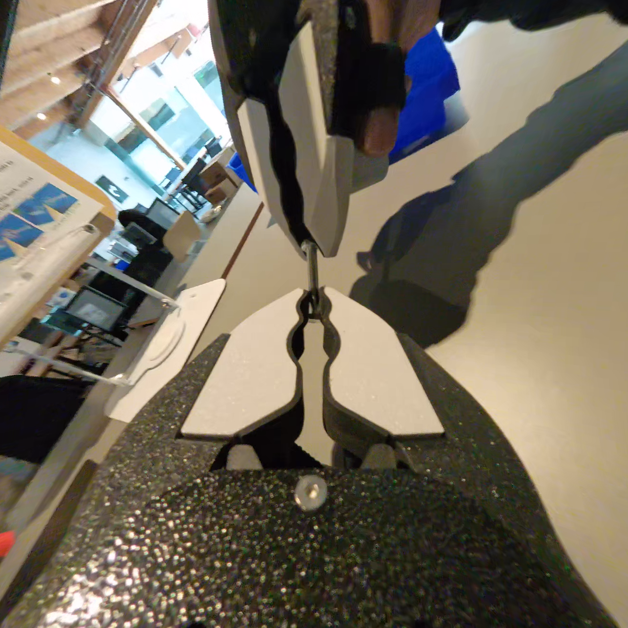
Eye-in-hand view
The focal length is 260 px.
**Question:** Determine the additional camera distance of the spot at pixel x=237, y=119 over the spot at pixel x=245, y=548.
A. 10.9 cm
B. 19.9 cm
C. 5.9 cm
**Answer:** A

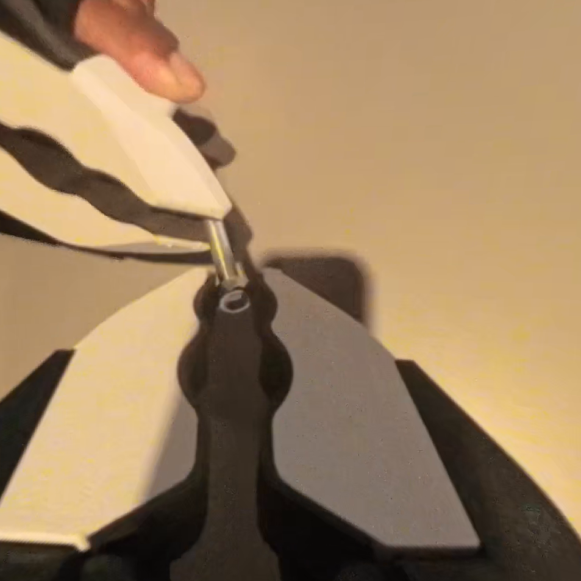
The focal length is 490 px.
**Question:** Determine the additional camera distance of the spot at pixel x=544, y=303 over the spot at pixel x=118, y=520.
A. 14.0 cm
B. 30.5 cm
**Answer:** A

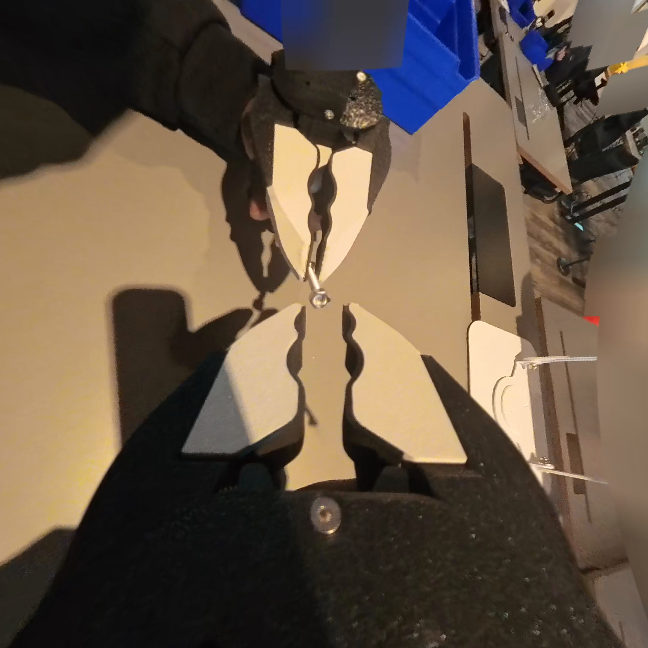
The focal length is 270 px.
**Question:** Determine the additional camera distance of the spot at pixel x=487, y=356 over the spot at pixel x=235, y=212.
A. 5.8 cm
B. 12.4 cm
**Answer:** B

